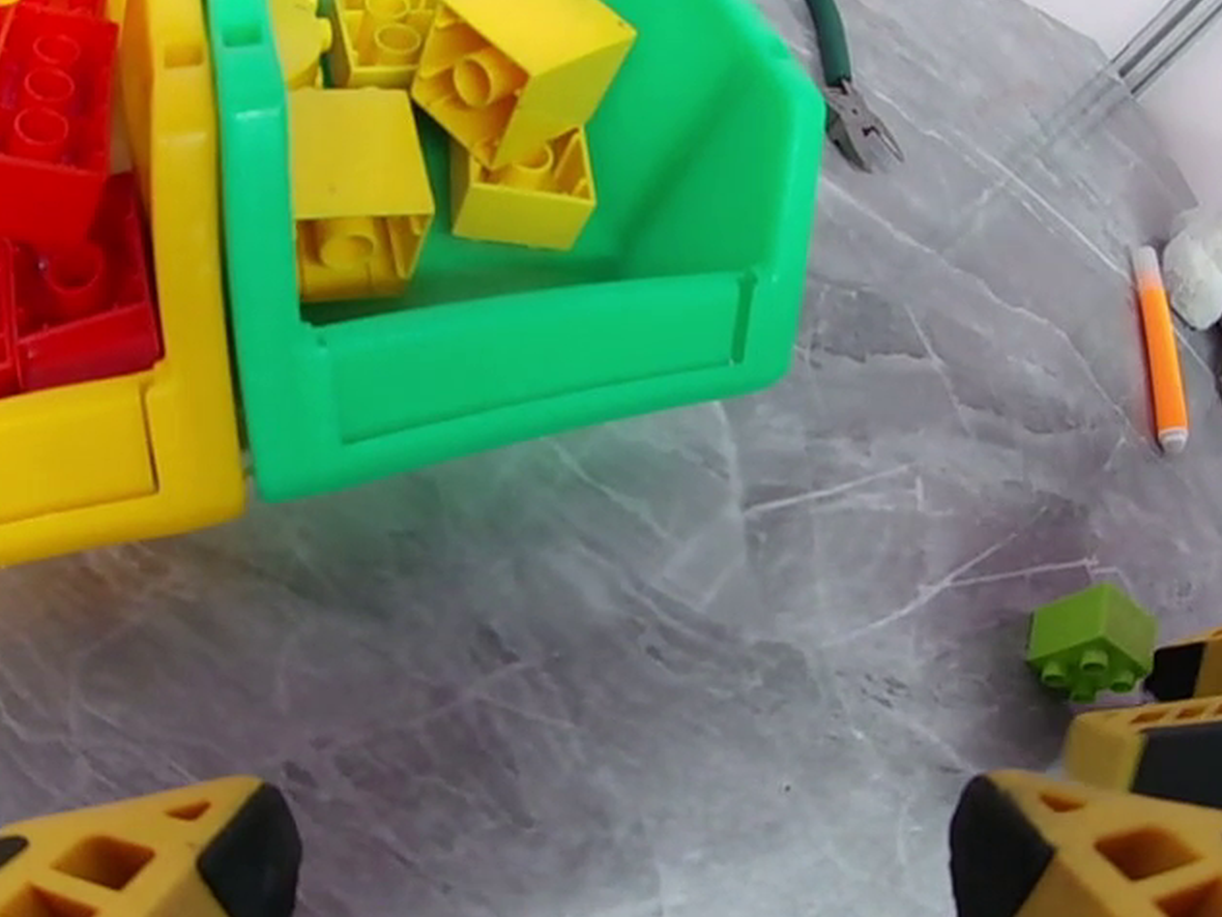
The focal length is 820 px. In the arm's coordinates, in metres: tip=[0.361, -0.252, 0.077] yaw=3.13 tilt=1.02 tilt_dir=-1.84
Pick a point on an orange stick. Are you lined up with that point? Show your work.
Orange stick: at (1170, 403)
Where the gripper would land if lowered straight down: (502, 822)
Error right in the picture ≈ 0.291 m
Error up in the picture ≈ 0.156 m
Picture right, in the arm's axes = (cos(yaw), sin(yaw)) = (cos(3.13), sin(3.13)) = (-1.000, 0.012)
Picture up, in the arm's axes = (-sin(yaw), cos(yaw)) = (-0.012, -1.000)
Move = error right · picture right + error up · picture up = 0.291 · (-1.000, 0.012) + 0.156 · (-0.012, -1.000) = (-0.293, -0.153) m
Target = tip + move = (0.361, -0.252) + (-0.293, -0.153) = (0.068, -0.405) m
Length of the move = √((-0.293)² + (-0.153)²) = 0.331 m
Lined up (within 0.02 m)? 0.331 ≥ 0.02, so no
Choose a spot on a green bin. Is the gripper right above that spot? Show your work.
Green bin: at (669, 306)
Where the gripper would land if lowered straight down: (502, 822)
Error right in the picture ≈ 0.017 m
Error up in the picture ≈ 0.098 m
Picture right, in the arm's axes = (cos(yaw), sin(yaw)) = (cos(3.13), sin(3.13)) = (-1.000, 0.012)
Picture up, in the arm's axes = (-sin(yaw), cos(yaw)) = (-0.012, -1.000)
Move = error right · picture right + error up · picture up = 0.017 · (-1.000, 0.012) + 0.098 · (-0.012, -1.000) = (-0.018, -0.098) m
Target = tip + move = (0.361, -0.252) + (-0.018, -0.098) = (0.343, -0.350) m
Length of the move = √((-0.018)² + (-0.098)²) = 0.100 m
Lined up (within 0.02 m)? 0.100 ≥ 0.02, so no
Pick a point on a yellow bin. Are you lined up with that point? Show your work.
Yellow bin: at (26, 476)
Where the gripper would land if lowered straight down: (502, 822)
Error right in the picture ≈ -0.094 m
Error up in the picture ≈ 0.041 m
Picture right, in the arm's axes = (cos(yaw), sin(yaw)) = (cos(3.13), sin(3.13)) = (-1.000, 0.012)
Picture up, in the arm's axes = (-sin(yaw), cos(yaw)) = (-0.012, -1.000)
Move = error right · picture right + error up · picture up = -0.094 · (-1.000, 0.012) + 0.041 · (-0.012, -1.000) = (0.094, -0.042) m
Target = tip + move = (0.361, -0.252) + (0.094, -0.042) = (0.455, -0.294) m
Length of the move = √(0.094² + (-0.042)²) = 0.103 m
Lined up (within 0.02 m)? 0.103 ≥ 0.02, so no
